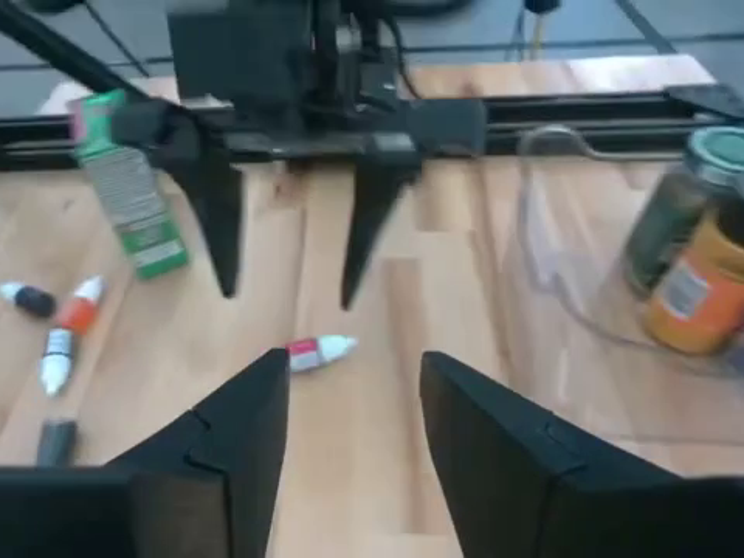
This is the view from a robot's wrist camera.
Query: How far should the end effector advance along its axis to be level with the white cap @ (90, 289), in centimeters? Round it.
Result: 26 cm
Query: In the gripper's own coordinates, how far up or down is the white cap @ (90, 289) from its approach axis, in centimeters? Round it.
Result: down: 9 cm
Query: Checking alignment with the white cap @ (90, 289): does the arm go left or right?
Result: left
